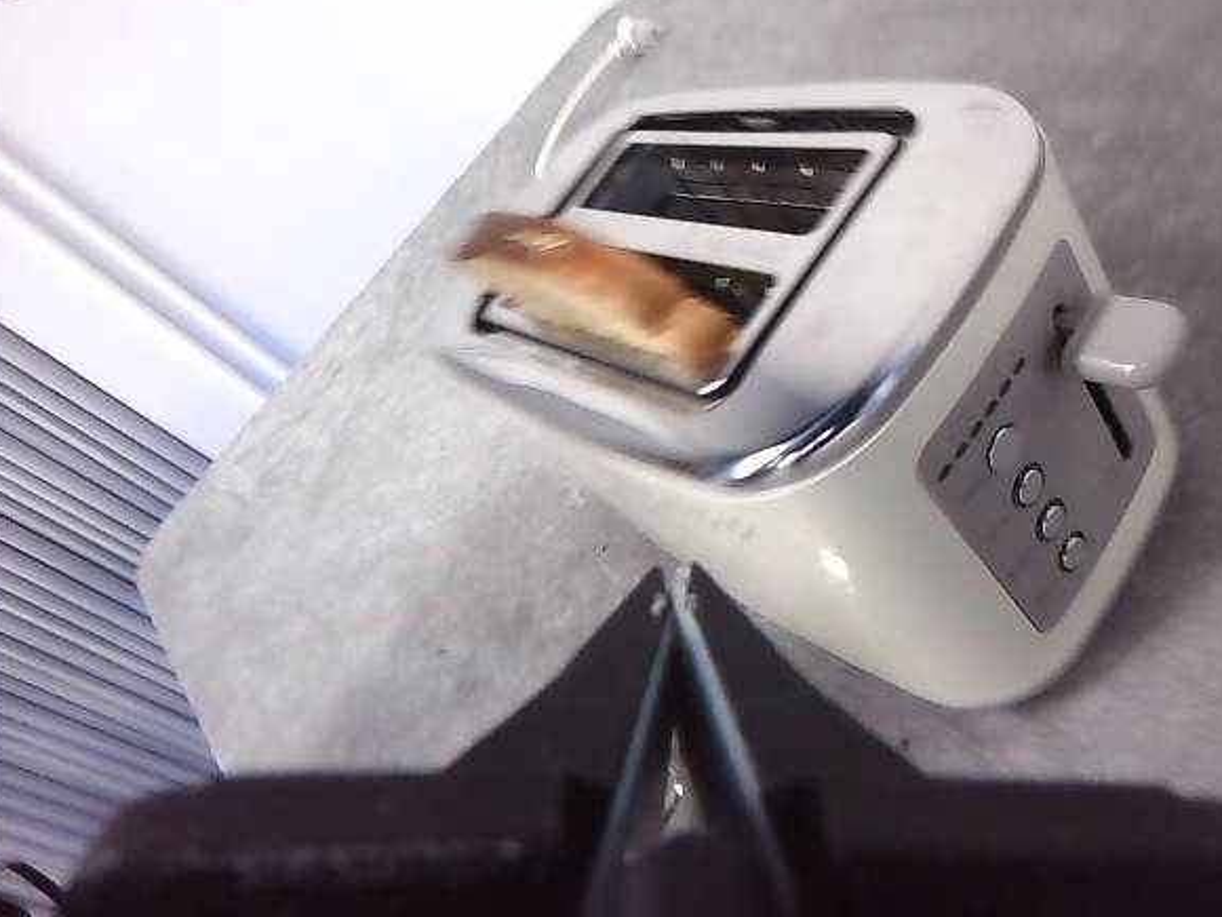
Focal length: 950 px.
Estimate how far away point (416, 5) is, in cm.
116.9
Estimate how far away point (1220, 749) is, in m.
0.307
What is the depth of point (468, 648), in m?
0.548
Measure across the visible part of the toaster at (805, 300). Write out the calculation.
Physical size ≈ 28.6 cm
Edge pixels: (574, 137), (1144, 539)
Size in the image = √((1144 - 574)² + (539 - 137)²) = 697 px
